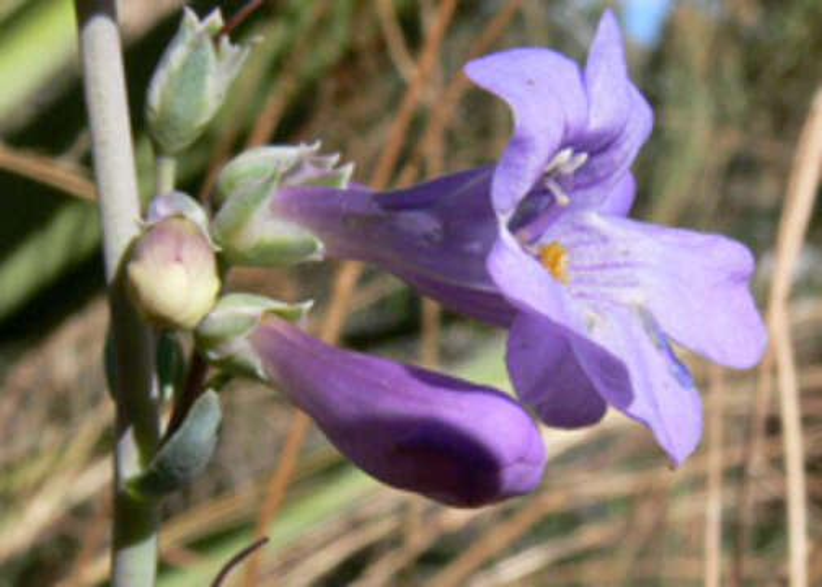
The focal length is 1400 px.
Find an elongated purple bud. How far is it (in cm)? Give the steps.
Location: (406, 418)
Edges: (250, 339), (537, 480)
Apparent span = √((537 - 250)² + (480 - 339)²) = 320 px
Physical span ≈ 1.6 cm
Depth = focal length · physical span / apparent span = 1400 · 1.6 / 320 = 7.0 cm
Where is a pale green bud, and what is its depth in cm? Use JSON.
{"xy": [191, 82], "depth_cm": 7.6}
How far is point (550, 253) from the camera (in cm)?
8.4
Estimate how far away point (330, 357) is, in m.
0.077
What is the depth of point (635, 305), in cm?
8.2
